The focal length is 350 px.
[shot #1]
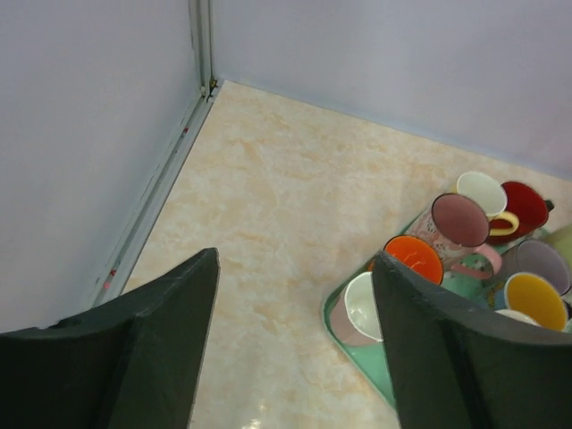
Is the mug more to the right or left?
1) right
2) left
1
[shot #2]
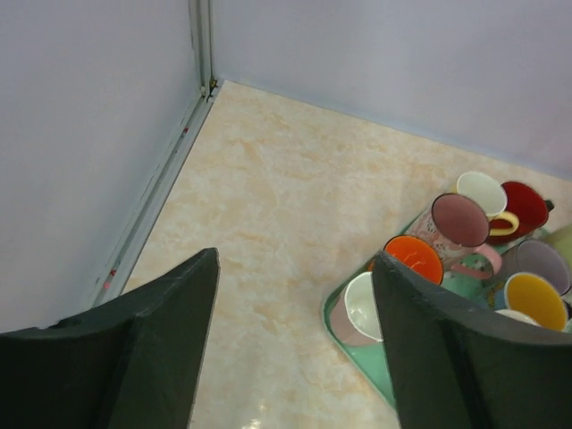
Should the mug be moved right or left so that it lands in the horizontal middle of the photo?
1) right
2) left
2
